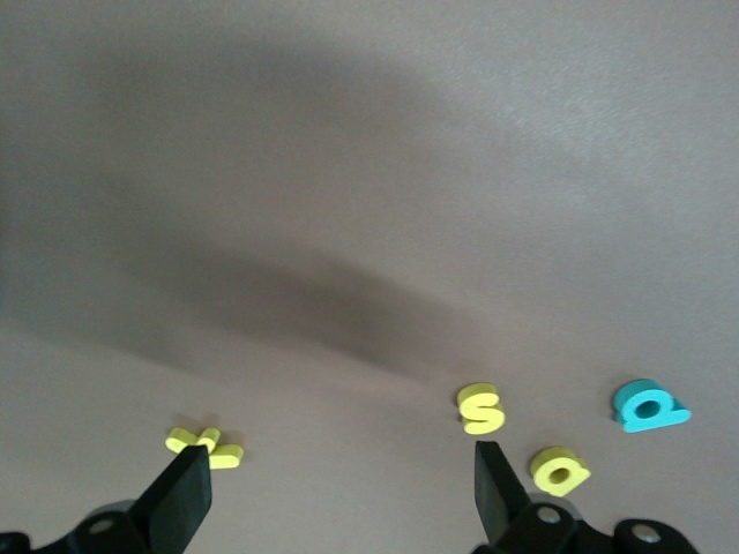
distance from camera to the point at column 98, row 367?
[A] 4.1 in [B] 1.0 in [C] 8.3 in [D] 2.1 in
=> [C]
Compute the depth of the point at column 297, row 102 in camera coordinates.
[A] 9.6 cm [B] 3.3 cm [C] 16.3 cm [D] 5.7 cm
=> [C]
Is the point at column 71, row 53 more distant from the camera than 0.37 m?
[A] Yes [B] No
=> [B]
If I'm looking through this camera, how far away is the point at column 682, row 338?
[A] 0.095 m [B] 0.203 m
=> [B]
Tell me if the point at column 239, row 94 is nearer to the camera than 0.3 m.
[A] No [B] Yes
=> [B]
